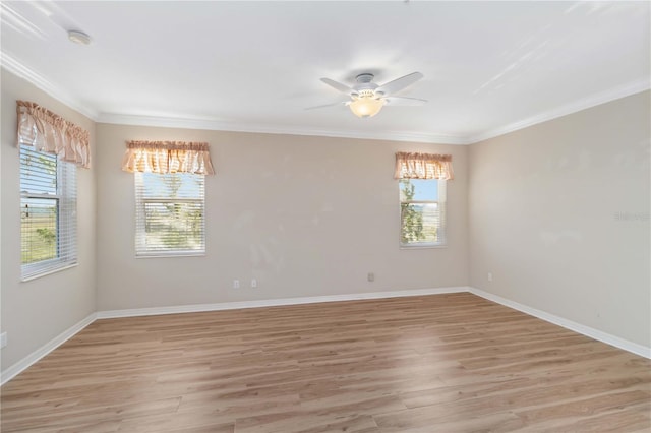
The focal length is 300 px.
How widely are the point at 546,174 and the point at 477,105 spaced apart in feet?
4.38

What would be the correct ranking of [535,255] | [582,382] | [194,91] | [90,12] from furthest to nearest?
1. [535,255]
2. [194,91]
3. [582,382]
4. [90,12]

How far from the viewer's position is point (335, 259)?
470cm

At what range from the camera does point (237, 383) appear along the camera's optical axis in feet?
8.06

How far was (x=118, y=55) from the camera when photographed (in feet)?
7.96

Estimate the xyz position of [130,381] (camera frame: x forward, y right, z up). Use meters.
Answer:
(2.48, -1.59, -1.35)

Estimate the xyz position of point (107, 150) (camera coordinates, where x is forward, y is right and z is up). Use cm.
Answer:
(393, -281, 85)

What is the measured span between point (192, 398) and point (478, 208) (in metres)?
4.74

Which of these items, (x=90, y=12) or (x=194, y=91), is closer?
(x=90, y=12)

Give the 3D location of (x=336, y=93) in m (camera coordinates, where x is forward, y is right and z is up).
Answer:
(3.19, 0.11, 1.29)

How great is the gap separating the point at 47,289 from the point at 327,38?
11.4 ft

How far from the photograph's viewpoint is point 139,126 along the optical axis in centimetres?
402

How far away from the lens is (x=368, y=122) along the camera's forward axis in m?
4.26

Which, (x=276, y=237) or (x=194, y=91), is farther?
(x=276, y=237)

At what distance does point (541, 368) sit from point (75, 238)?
4947 millimetres

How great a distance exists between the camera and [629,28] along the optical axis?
2092 mm

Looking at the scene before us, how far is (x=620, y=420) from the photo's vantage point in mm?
2033

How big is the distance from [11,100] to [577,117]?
562 cm

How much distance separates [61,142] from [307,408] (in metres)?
3.33

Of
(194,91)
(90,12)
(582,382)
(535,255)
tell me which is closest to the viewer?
(90,12)

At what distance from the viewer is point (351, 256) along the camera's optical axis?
4758mm

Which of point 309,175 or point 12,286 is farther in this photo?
point 309,175

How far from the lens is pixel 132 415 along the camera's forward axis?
2078 mm
